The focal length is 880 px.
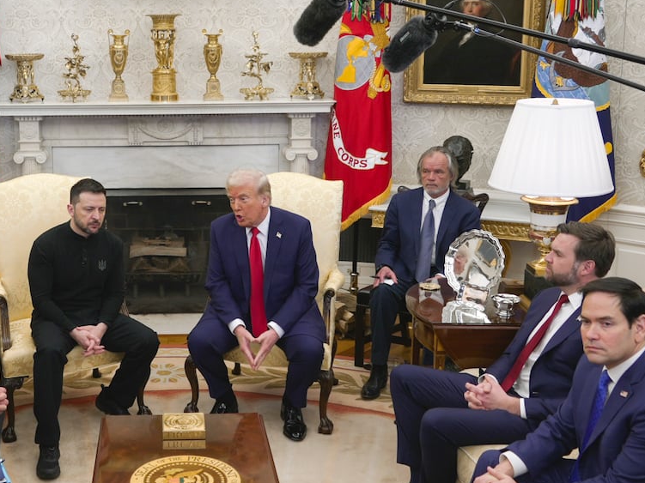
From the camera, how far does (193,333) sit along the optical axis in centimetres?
518

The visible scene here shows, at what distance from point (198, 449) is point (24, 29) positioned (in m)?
4.68

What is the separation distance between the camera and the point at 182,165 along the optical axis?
7.30m

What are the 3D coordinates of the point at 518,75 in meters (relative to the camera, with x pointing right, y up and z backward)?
(1.54, 1.34, -7.27)

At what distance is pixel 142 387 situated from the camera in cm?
515

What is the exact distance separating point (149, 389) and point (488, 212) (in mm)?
3072

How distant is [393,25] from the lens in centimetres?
743

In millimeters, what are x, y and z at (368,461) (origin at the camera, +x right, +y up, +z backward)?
(232, -1201, -4980)

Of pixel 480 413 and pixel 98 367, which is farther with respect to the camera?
pixel 98 367

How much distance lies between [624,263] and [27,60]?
5.01 m

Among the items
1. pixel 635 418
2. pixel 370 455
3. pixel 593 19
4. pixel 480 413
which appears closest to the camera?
pixel 635 418

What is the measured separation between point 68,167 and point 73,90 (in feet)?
2.14

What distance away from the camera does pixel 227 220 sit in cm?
533

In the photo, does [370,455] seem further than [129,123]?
No

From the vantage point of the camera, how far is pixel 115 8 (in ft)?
23.6

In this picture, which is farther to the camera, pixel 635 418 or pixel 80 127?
pixel 80 127

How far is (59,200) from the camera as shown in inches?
215

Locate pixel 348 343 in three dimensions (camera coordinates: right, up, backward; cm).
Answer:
(18, -78, -688)

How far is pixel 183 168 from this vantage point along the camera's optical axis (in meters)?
7.31

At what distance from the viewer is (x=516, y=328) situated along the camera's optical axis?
456 cm

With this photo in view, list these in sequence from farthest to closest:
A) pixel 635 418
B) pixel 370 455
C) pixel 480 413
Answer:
pixel 370 455
pixel 480 413
pixel 635 418

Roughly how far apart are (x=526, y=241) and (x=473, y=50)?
160 centimetres

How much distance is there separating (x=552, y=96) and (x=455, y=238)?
200cm
